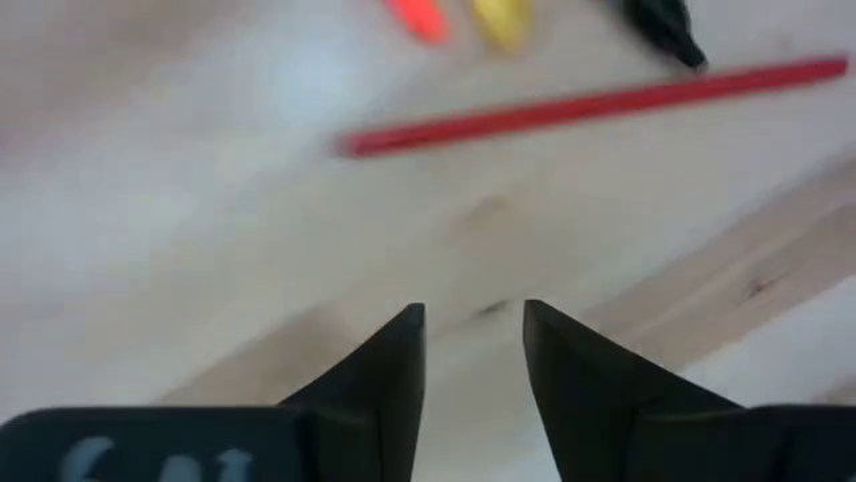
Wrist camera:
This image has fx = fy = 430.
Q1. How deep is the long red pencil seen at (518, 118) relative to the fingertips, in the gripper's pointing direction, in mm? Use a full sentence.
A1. Only counting the approach direction, the long red pencil seen at (518, 118) is forward of the fingertip plane by 47 millimetres.

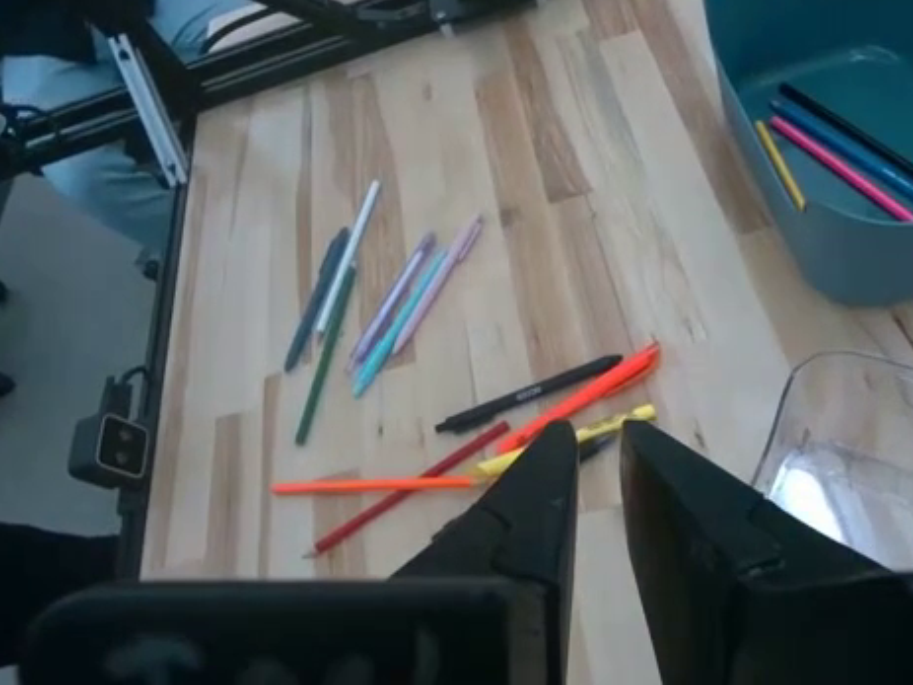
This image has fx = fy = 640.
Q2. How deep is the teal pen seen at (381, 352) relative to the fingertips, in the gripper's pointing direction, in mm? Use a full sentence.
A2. Only counting the approach direction, the teal pen seen at (381, 352) is forward of the fingertip plane by 376 millimetres.

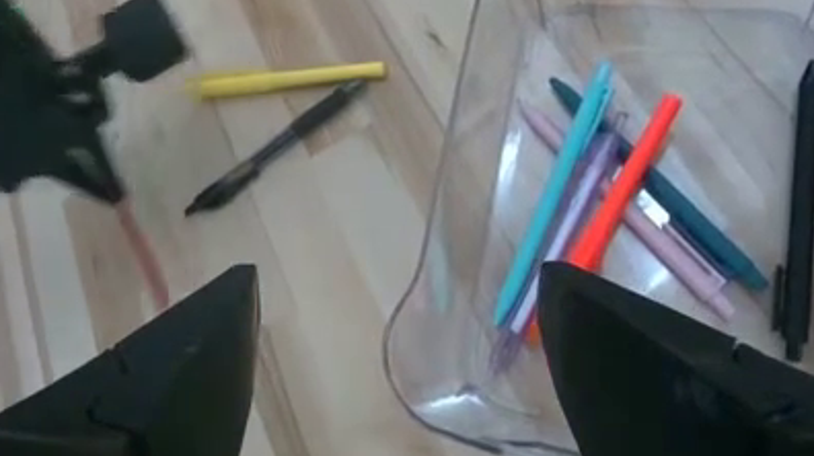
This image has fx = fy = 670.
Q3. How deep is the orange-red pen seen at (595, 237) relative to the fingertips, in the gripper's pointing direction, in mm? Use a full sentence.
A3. Only counting the approach direction, the orange-red pen seen at (595, 237) is forward of the fingertip plane by 199 millimetres.

